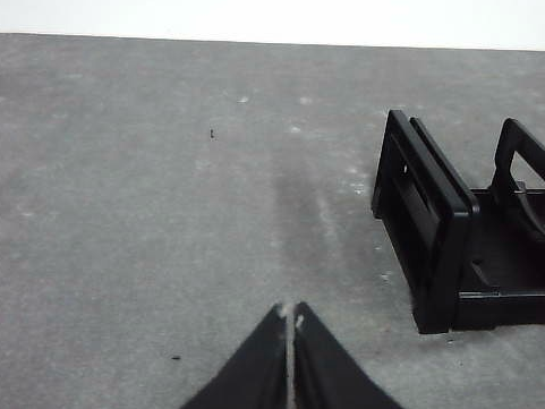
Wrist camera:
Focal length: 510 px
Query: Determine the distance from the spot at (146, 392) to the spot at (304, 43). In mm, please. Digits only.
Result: 563
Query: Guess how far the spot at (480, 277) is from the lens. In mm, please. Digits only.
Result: 279
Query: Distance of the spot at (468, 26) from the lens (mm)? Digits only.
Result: 694
